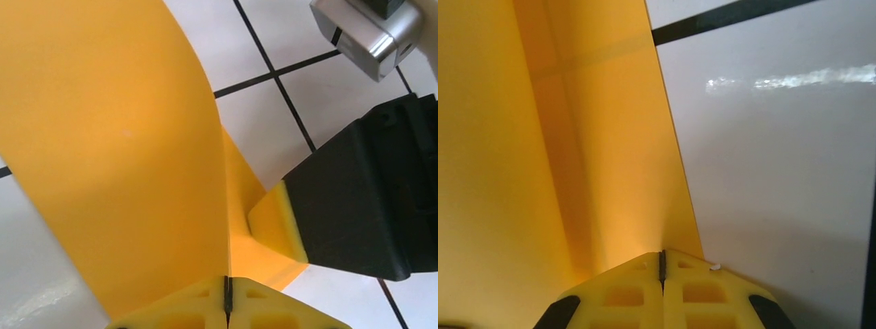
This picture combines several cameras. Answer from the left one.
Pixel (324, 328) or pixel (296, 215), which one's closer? Pixel (324, 328)
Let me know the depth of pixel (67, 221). 13.7 cm
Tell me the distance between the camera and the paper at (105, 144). 15.0 cm
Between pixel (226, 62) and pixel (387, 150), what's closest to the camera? Pixel (387, 150)
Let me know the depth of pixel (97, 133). 15.0 cm
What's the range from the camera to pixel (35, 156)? 13.9 cm
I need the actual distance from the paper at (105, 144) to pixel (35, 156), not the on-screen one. 3.0 cm
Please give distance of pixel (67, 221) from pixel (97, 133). 4.2 cm
